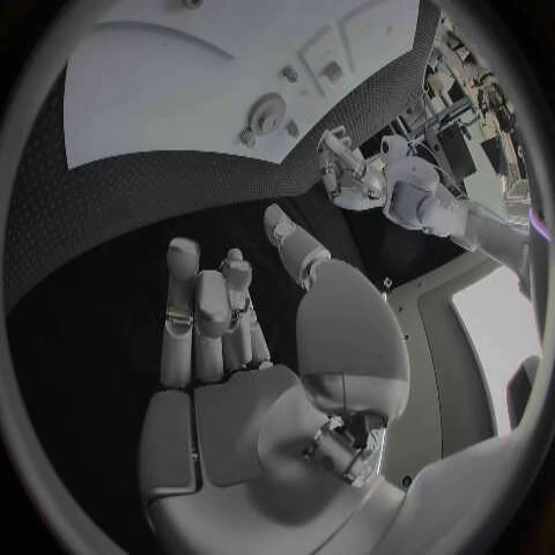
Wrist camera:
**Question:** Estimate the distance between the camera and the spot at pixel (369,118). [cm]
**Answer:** about 33.3 centimeters

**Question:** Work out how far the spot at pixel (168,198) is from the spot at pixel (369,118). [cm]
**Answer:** about 56.7 centimeters

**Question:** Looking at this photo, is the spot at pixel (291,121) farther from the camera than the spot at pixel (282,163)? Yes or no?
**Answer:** no

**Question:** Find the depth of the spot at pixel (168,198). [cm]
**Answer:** about 21.2 centimeters

